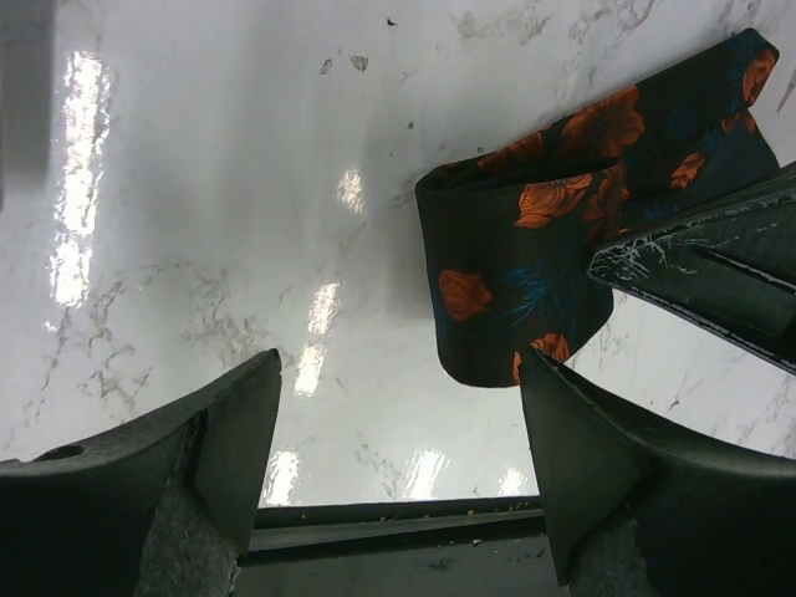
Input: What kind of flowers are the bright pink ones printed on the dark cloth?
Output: The flowers are orange, not pink.
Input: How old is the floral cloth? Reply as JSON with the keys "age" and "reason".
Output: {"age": null, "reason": "The cloth's age can't be told from a photo."}
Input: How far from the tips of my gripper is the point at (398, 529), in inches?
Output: around 5.6 inches
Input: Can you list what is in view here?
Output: A dark cloth with a floral print, a white marbled surface with a few small specks on it, a dark strip along its edge, and dark gripper parts.
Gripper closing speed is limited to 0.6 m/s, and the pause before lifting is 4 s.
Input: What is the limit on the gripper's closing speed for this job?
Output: The gripper's closing speed is limited to 0.6 m/s.
